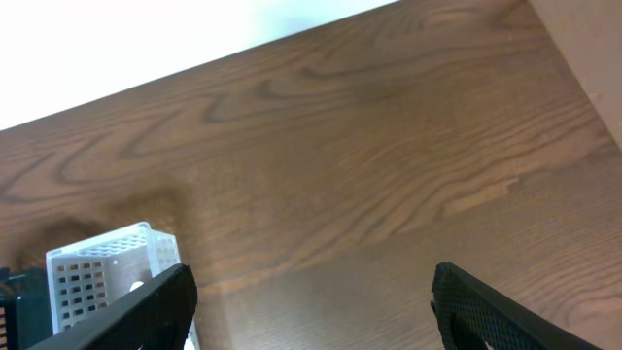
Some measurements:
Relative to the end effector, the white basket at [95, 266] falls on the left.
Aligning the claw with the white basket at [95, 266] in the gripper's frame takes 28.7cm left and 21.7cm down.
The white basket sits 41.9cm from the camera.
